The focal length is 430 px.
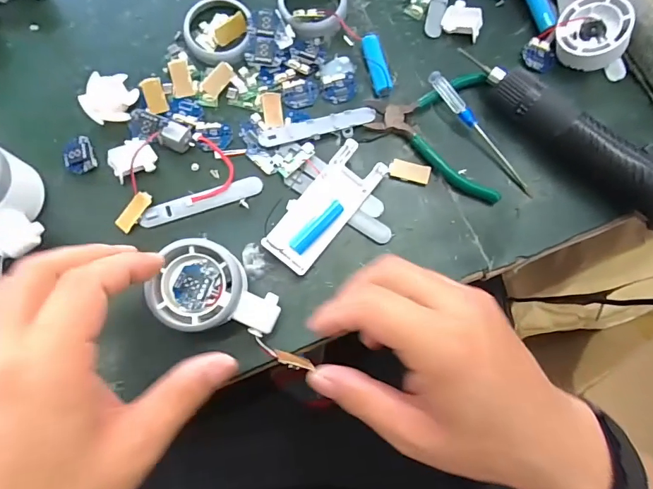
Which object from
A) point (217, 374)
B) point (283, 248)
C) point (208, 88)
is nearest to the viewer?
point (217, 374)

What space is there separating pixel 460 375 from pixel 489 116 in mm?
246

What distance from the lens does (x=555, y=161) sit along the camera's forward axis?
1.114 ft

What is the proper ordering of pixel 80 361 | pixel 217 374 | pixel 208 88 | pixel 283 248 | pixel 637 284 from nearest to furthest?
pixel 80 361, pixel 217 374, pixel 283 248, pixel 208 88, pixel 637 284

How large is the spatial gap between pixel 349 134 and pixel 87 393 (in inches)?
10.01

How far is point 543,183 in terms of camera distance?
0.345 m

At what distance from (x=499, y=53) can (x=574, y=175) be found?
0.125 meters

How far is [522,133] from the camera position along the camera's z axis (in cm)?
34.2

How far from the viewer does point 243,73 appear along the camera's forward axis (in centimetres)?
35.4

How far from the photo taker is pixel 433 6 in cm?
37.2

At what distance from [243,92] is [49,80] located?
158 millimetres

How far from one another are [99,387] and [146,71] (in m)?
0.264

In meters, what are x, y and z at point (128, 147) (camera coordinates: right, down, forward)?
(-0.151, -0.074, 0.331)

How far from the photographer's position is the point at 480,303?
8.44 inches

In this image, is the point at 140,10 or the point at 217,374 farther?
the point at 140,10

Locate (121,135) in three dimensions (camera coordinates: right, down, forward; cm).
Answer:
(-16.5, -8.8, 34.9)

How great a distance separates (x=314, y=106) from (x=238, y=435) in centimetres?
34.5

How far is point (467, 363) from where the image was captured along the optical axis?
7.71 inches

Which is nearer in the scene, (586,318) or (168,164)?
(168,164)

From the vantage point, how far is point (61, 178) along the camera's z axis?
0.335 metres

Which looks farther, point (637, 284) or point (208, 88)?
point (637, 284)

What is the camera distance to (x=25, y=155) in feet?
1.089

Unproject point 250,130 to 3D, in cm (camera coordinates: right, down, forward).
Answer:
(-6.0, -9.1, 34.5)
